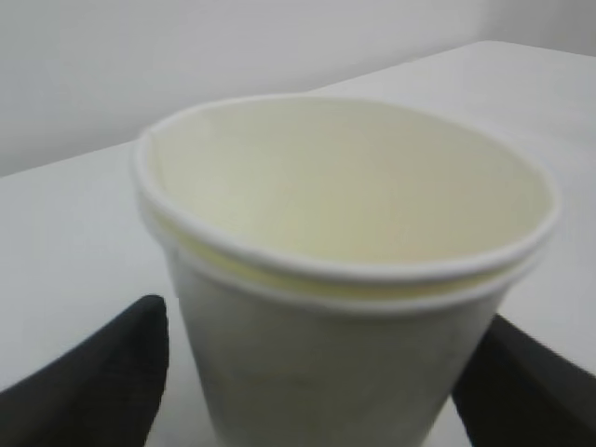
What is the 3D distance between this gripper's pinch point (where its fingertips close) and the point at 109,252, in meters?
0.12

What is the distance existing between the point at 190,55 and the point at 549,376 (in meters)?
0.32

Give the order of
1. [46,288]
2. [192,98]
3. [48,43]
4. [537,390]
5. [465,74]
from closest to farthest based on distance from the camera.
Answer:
1. [537,390]
2. [46,288]
3. [48,43]
4. [192,98]
5. [465,74]

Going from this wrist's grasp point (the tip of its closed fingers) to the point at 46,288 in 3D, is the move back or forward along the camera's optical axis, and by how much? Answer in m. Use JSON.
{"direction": "forward", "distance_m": 0.060}

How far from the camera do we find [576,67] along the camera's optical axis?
20.13 inches

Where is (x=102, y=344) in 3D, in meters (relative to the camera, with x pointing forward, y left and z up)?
(0.093, 0.039, -0.027)

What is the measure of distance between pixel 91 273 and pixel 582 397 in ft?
0.57

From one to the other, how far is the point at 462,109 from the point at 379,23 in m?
0.15

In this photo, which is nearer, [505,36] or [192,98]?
[192,98]

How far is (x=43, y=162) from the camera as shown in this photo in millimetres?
301

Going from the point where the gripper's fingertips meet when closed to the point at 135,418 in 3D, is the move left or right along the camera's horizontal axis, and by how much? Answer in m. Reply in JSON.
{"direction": "left", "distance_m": 0.038}

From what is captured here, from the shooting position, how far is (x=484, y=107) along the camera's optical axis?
0.39 meters

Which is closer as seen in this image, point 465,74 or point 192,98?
point 192,98

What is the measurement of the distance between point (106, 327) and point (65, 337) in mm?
74

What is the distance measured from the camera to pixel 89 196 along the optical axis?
242 mm

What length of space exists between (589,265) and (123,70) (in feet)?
0.96

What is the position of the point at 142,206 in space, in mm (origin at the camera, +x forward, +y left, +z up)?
(235, 80, 1)

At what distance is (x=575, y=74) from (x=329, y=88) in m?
0.27

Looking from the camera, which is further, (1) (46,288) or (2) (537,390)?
(1) (46,288)

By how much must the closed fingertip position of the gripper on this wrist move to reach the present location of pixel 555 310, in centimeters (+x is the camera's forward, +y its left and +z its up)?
(5.9, -9.7, -0.8)

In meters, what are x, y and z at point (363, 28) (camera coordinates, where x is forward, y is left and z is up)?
(0.463, -0.066, 0.181)

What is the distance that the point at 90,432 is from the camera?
0.08 meters

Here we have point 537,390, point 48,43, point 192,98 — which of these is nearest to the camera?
point 537,390

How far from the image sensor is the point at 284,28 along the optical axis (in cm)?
39.2

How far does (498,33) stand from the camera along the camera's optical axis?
0.68 meters

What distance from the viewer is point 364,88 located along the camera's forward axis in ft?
1.40

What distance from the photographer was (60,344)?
0.517 feet
